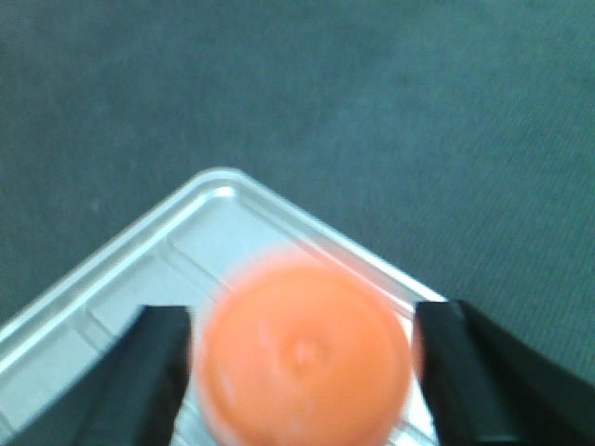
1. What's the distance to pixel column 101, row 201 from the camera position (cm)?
Pixel column 101, row 201 sits about 23.4 cm away.
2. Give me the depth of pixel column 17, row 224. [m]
0.225 m from the camera.
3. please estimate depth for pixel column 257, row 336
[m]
Close to 0.128 m.
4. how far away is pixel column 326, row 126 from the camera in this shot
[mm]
Pixel column 326, row 126 sits about 268 mm away.
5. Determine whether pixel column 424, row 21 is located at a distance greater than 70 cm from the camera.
No.
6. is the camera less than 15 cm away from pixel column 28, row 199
No.
